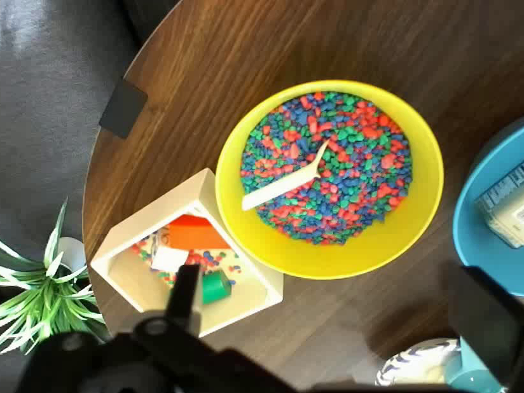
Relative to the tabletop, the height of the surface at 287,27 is 0.000 m.
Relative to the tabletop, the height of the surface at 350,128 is 0.041 m.
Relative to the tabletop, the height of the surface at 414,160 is 0.040 m.
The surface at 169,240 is 0.035 m above the tabletop.
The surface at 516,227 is 0.050 m above the tabletop.
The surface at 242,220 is 0.053 m above the tabletop.
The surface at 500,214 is 0.046 m above the tabletop.
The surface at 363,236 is 0.038 m above the tabletop.
